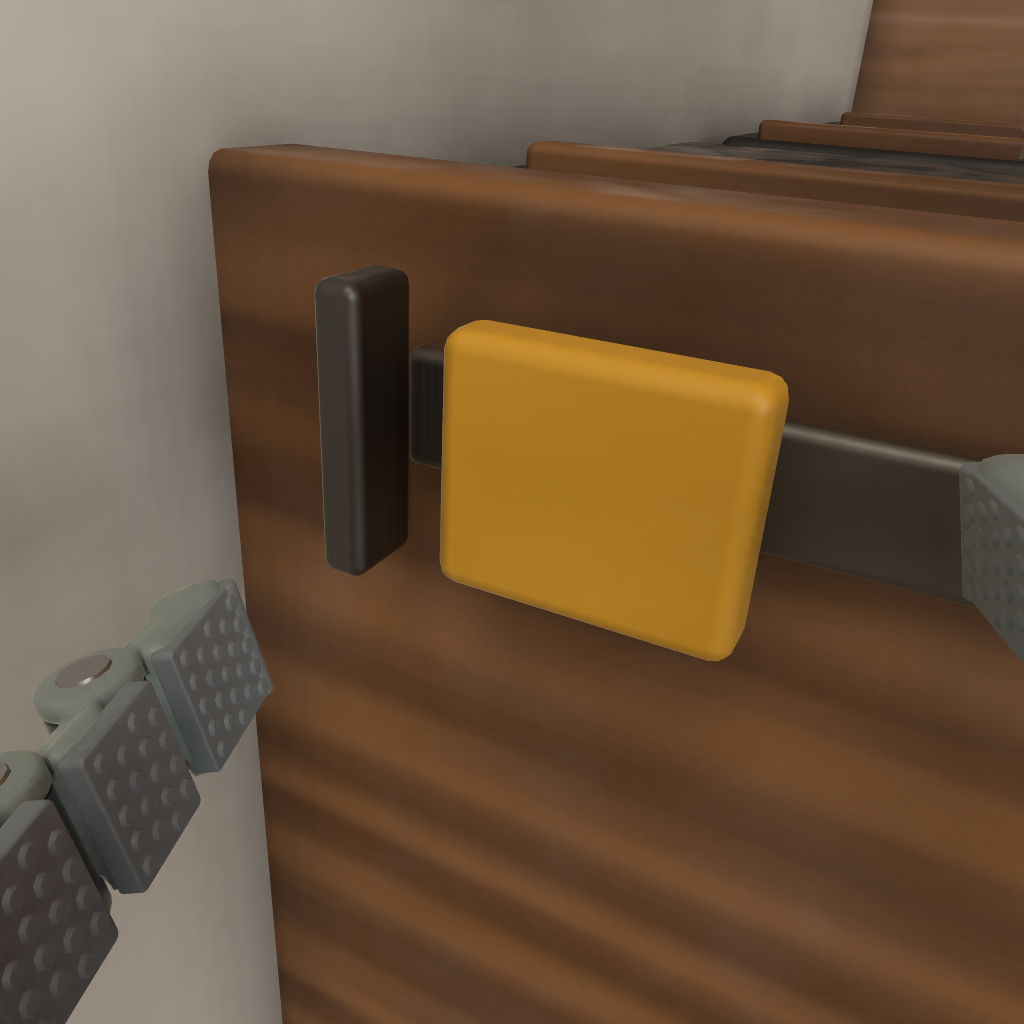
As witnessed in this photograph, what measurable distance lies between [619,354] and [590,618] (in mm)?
47

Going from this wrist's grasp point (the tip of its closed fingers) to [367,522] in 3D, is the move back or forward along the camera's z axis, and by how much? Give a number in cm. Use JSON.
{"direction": "forward", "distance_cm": 3.2}

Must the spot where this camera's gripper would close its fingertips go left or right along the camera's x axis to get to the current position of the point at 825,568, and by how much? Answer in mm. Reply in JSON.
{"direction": "right", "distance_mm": 44}

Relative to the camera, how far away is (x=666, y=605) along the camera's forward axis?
15.4 centimetres

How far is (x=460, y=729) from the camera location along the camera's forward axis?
237mm

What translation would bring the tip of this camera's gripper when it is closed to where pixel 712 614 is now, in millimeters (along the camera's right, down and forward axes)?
(21, 5, 2)

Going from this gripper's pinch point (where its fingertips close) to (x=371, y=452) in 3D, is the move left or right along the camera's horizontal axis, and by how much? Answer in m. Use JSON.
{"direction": "left", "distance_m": 0.039}

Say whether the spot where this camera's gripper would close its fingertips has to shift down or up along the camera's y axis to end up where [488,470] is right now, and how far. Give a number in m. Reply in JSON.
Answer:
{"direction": "up", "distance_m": 0.019}

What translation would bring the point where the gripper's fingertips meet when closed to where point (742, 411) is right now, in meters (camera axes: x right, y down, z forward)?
(0.022, -0.027, -0.013)

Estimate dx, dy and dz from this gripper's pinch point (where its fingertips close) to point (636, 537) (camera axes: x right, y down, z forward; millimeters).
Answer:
(9, -8, 3)

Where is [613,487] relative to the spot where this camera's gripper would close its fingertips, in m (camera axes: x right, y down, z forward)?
(0.005, -0.016, 0.002)

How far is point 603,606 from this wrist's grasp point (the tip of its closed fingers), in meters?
0.01

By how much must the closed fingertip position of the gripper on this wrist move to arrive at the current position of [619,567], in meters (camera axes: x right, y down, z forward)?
(0.006, -0.002, 0.007)

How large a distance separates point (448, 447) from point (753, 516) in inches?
2.14

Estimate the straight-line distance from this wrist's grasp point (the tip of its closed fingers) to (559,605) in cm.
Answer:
1.7

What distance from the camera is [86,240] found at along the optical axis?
0.18 m

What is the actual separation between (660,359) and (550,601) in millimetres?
48

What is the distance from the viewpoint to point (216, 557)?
0.24 metres

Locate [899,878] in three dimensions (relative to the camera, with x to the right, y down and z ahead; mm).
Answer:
(82, 77, 193)

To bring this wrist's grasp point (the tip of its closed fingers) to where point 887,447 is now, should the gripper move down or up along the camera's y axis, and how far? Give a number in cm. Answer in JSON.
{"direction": "up", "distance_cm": 2.3}
